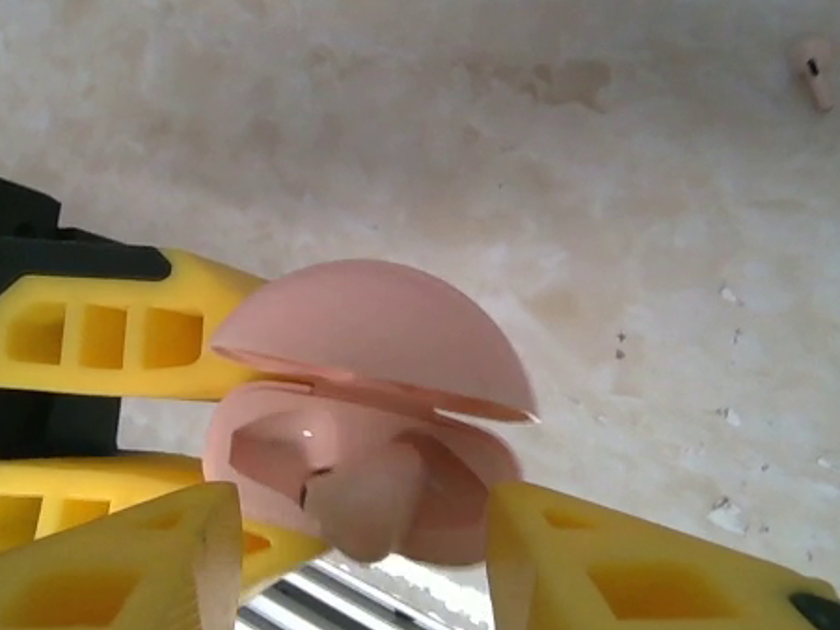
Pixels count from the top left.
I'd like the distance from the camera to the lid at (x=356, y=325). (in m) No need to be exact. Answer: ~0.10 m.
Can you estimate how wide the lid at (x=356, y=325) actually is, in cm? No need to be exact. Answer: ~2 cm.
